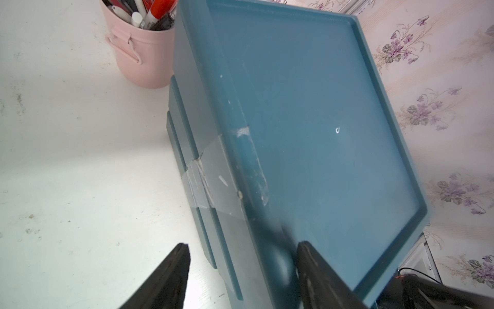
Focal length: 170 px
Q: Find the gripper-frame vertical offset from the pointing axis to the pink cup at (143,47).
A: Go 100 millimeters up.
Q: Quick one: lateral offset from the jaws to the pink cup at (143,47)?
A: From here, 126 millimeters to the left.
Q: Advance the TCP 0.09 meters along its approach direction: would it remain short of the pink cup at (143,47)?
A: yes
